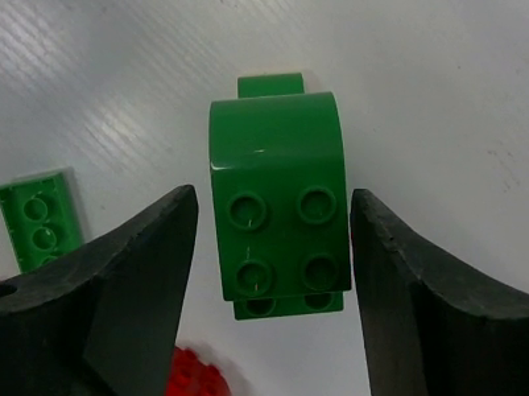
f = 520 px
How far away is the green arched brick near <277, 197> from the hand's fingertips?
Looks like 1.1 centimetres.
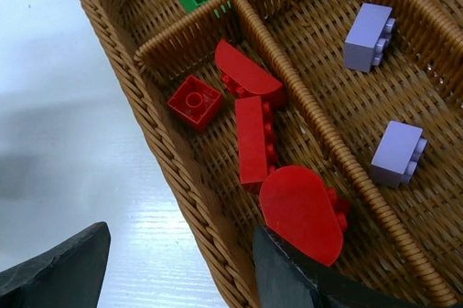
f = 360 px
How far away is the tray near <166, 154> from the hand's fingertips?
Looks like 10.7 centimetres.
